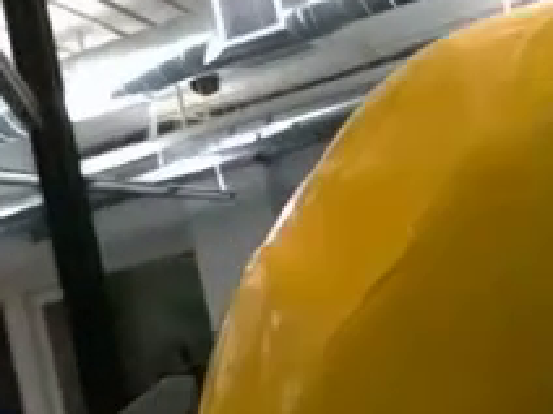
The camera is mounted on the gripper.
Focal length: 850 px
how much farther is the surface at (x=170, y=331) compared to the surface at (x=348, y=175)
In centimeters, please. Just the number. 527
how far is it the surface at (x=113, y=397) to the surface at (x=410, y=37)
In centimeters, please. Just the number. 423
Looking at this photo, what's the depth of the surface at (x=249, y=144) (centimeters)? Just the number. 534
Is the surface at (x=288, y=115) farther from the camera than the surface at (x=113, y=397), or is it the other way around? surface at (x=288, y=115)
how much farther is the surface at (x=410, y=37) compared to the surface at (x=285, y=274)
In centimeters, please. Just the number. 468
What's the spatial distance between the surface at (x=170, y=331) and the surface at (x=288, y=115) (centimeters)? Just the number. 156
